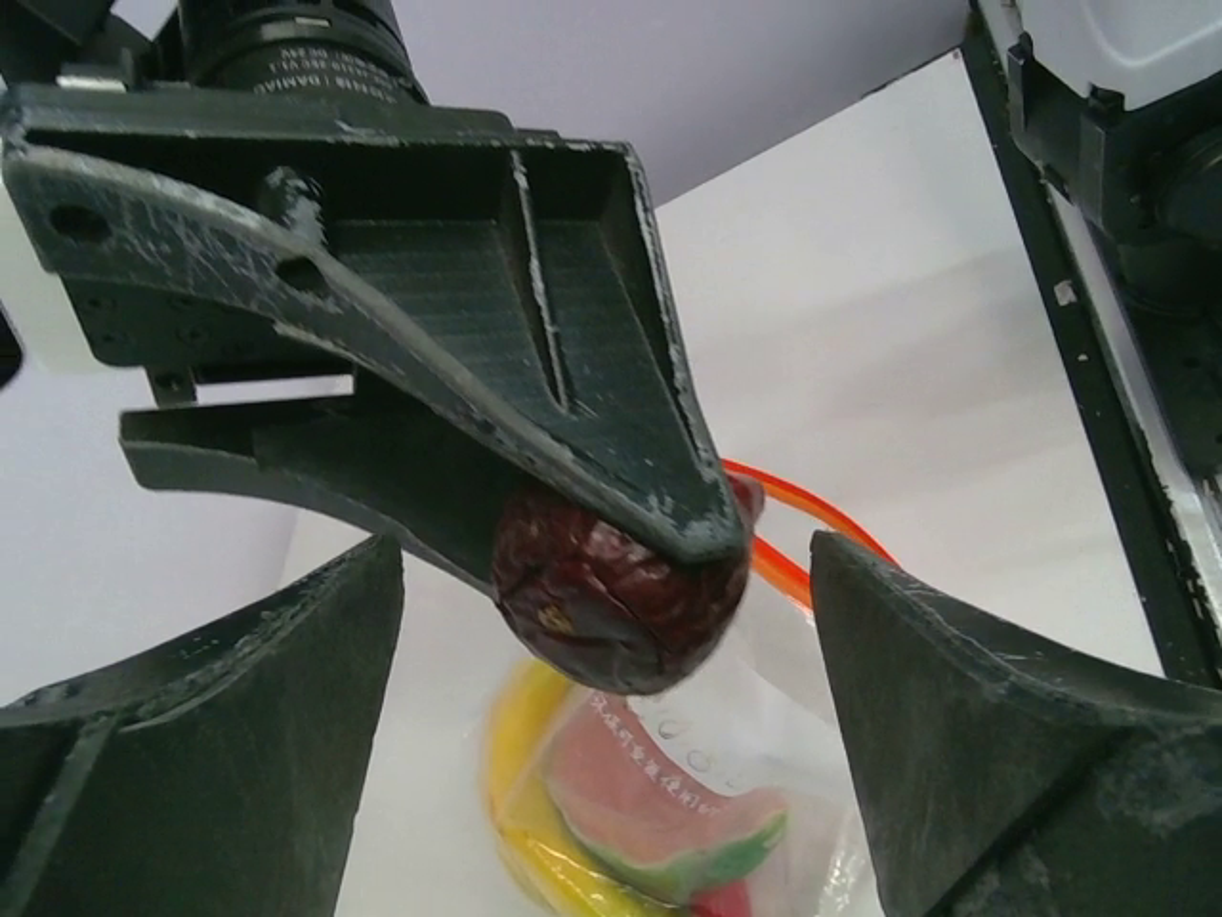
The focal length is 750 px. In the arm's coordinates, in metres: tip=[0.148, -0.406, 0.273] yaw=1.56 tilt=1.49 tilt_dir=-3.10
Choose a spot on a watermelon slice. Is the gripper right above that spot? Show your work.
Watermelon slice: at (671, 826)
Going straight down, the gripper lands at: (605, 552)
Error right in the picture ~ -0.114 m, ignoring height (the point only appears right of the landing spot because of the viewpoint)
Error up in the picture ~ -0.018 m
Picture right, in the arm's axes = (cos(yaw), sin(yaw)) = (cos(1.56), sin(1.56)) = (0.011, 1.000)
Picture up, in the arm's axes = (-sin(yaw), cos(yaw)) = (-1.000, 0.011)
Move = error right * picture right + error up * picture up = -0.114 * (0.011, 1.000) + (-0.018) * (-1.000, 0.011) = (0.017, -0.114) m
New position = tip + move = (0.148, -0.406) + (0.017, -0.114) = (0.165, -0.520) m
Distance to move = sqrt(0.017**2 + (-0.114)**2) = 0.115 m
Lined up (within 0.02 m)? 0.115 >= 0.02, so no
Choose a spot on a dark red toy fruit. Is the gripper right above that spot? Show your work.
Dark red toy fruit: at (611, 616)
Going straight down, the gripper lands at: (605, 552)
Error right in the picture ~ 0.010 m
Error up in the picture ~ -0.021 m
Picture right, in the arm's axes = (cos(yaw), sin(yaw)) = (cos(1.56), sin(1.56)) = (0.011, 1.000)
Picture up, in the arm's axes = (-sin(yaw), cos(yaw)) = (-1.000, 0.011)
Move = error right * picture right + error up * picture up = 0.010 * (0.011, 1.000) + (-0.021) * (-1.000, 0.011) = (0.021, 0.010) m
New position = tip + move = (0.148, -0.406) + (0.021, 0.010) = (0.169, -0.396) m
Distance to move = sqrt(0.021**2 + 0.010**2) = 0.023 m
Lined up (within 0.02 m)? 0.023 >= 0.02, so no
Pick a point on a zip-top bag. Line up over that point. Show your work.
Zip-top bag: at (755, 736)
Going straight down, the gripper lands at: (605, 552)
Error right in the picture ~ -0.038 m, ignoring height (the point only appears right of the landing spot because of the viewpoint)
Error up in the picture ~ -0.004 m
Picture right, in the arm's axes = (cos(yaw), sin(yaw)) = (cos(1.56), sin(1.56)) = (0.011, 1.000)
Picture up, in the arm's axes = (-sin(yaw), cos(yaw)) = (-1.000, 0.011)
Move = error right * picture right + error up * picture up = -0.038 * (0.011, 1.000) + (-0.004) * (-1.000, 0.011) = (0.004, -0.038) m
New position = tip + move = (0.148, -0.406) + (0.004, -0.038) = (0.152, -0.444) m
Distance to move = sqrt(0.004**2 + (-0.038)**2) = 0.038 m
Lined up before moving (within 0.02 m)? 0.038 >= 0.02, so no
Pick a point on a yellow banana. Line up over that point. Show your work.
Yellow banana: at (512, 747)
Going straight down, the gripper lands at: (605, 552)
Error right in the picture ~ -0.200 m
Error up in the picture ~ 0.025 m, ignoring height (the point only appears below the landing spot because of the viewpoint)
Picture right, in the arm's axes = (cos(yaw), sin(yaw)) = (cos(1.56), sin(1.56)) = (0.011, 1.000)
Picture up, in the arm's axes = (-sin(yaw), cos(yaw)) = (-1.000, 0.011)
Move = error right * picture right + error up * picture up = -0.200 * (0.011, 1.000) + 0.025 * (-1.000, 0.011) = (-0.027, -0.200) m
New position = tip + move = (0.148, -0.406) + (-0.027, -0.200) = (0.121, -0.606) m
Distance to move = sqrt((-0.027)**2 + (-0.200)**2) = 0.202 m
Lined up before moving (within 0.02 m)? 0.202 >= 0.02, so no
